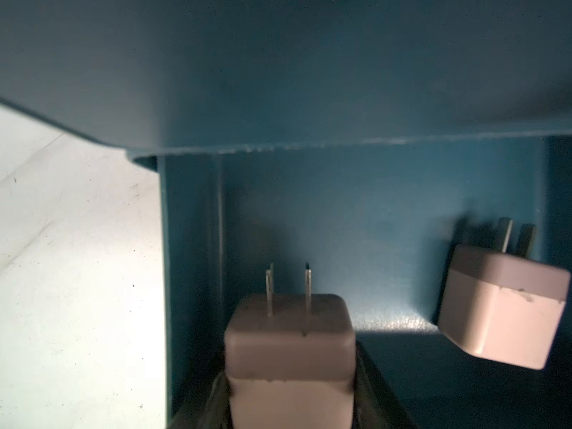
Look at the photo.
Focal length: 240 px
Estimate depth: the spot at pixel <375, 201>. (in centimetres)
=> 13.3 cm
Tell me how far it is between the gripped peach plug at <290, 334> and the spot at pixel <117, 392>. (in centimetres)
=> 20.3 cm
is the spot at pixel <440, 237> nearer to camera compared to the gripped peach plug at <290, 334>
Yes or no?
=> No
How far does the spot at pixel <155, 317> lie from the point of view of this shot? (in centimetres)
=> 19.1 cm
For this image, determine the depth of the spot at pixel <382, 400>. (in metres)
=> 0.065 m
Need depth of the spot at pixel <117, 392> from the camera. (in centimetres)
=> 18.9 cm
